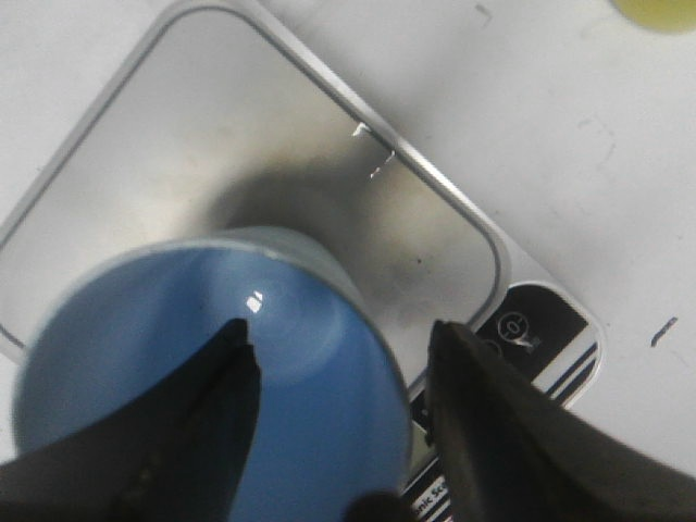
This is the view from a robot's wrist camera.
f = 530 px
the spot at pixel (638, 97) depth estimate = 20 centimeters.
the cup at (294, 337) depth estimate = 19 centimeters.
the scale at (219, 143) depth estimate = 18 centimeters.
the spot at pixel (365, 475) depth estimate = 14 centimeters.
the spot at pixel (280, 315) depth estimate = 19 centimeters.
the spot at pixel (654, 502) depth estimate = 6 centimeters.
